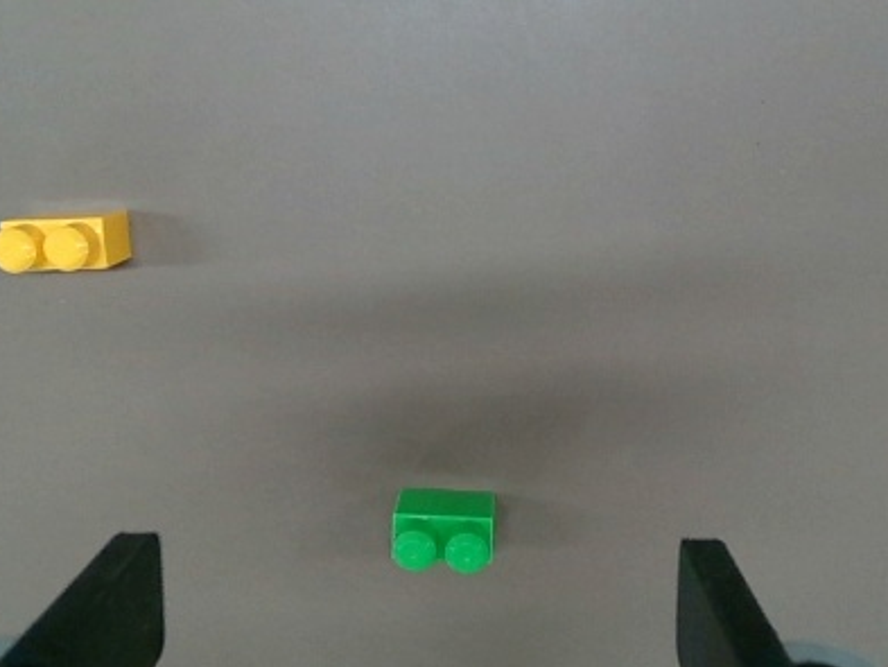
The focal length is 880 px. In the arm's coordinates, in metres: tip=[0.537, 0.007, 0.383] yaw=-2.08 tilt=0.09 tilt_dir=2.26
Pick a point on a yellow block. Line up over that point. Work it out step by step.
Yellow block: at (64, 247)
Where the gripper would land: (483, 216)
Gap right in the image: about -0.242 m
Gap up in the image: about -0.004 m
Image right, in the arm's axes = (cos(yaw), sin(yaw)) = (cos(-2.08), sin(-2.08)) = (-0.487, -0.873)
Image up, in the arm's axes = (-sin(yaw), cos(yaw)) = (0.873, -0.487)
Move = gap right * image right + gap up * image up = -0.242 * (-0.487, -0.873) + (-0.004) * (0.873, -0.487) = (0.114, 0.213) m
Target = tip + move = (0.537, 0.007) + (0.114, 0.213) = (0.651, 0.220) m
Distance to move = sqrt(0.114^2 + 0.213^2) = 0.242 m
Already lined up (within 0.02 m)? 0.242 >= 0.02, so no
